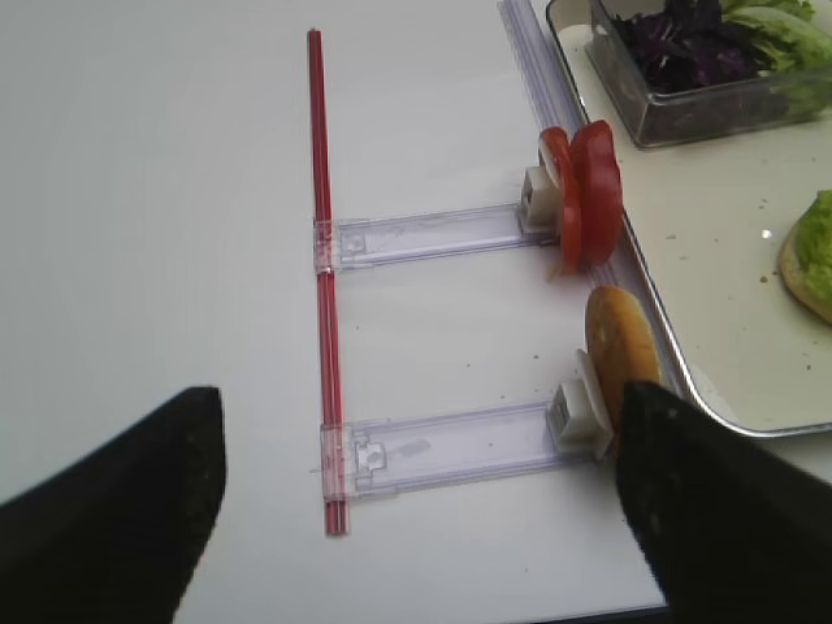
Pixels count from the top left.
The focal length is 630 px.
The tomato slice at pixel (553, 148) lies ahead of the gripper tips, along the gripper axis, by 27 cm.
The lettuce at pixel (813, 241) lies ahead of the gripper tips, along the gripper axis, by 23 cm.
In the wrist camera view, aligning the jaws with the tomato slice at pixel (553, 148) takes a move of 8 cm to the right and 1 cm up.
